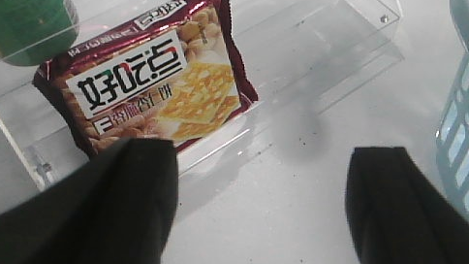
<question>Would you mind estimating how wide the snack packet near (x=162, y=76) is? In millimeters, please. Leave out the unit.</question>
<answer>132</answer>
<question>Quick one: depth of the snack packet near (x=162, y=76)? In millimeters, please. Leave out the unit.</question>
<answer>346</answer>
